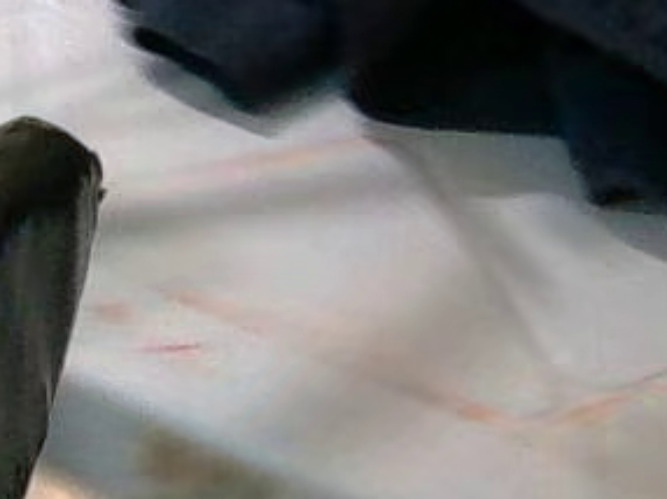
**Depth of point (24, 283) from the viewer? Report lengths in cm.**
7.7 centimeters.

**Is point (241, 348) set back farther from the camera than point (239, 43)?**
No.

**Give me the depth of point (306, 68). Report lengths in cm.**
28.2 centimeters.

